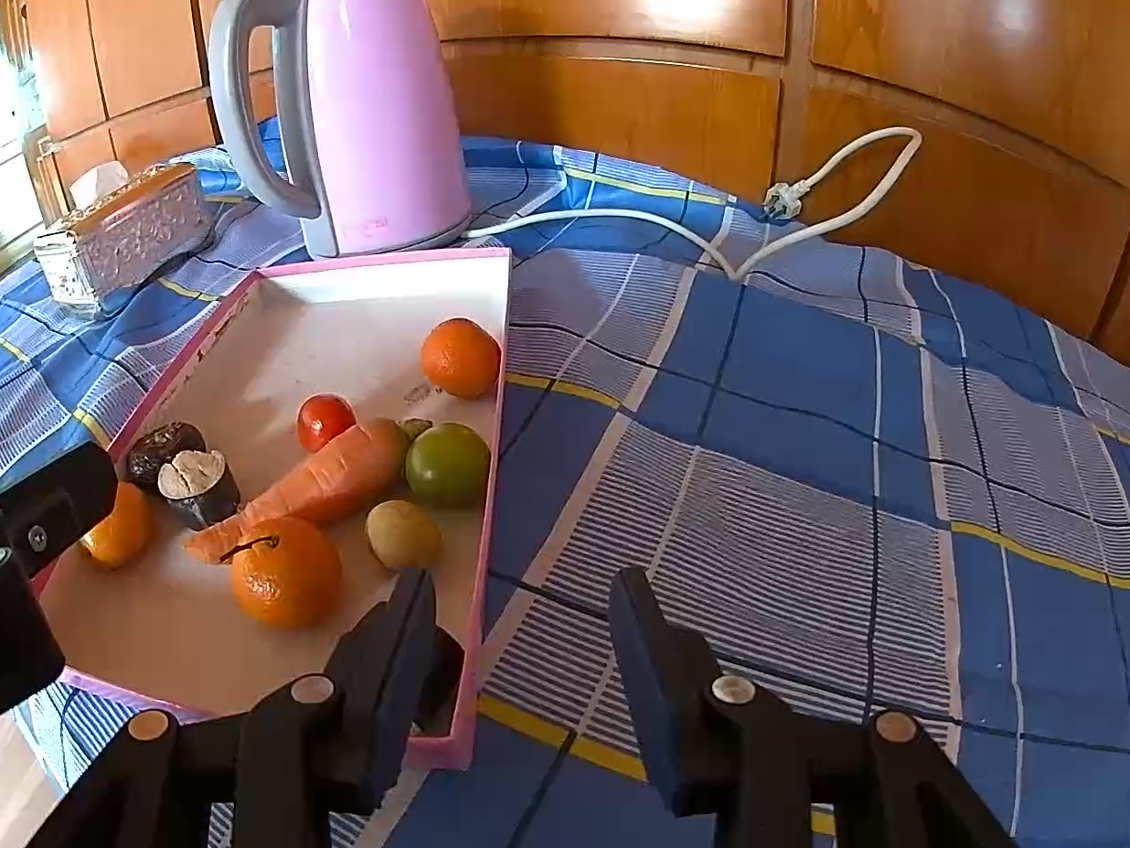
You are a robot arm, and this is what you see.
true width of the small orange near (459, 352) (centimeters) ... 3.9
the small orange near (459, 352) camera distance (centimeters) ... 25.8
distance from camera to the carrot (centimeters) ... 21.3
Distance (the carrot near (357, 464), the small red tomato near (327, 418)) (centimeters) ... 3.8
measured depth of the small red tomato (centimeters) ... 23.9
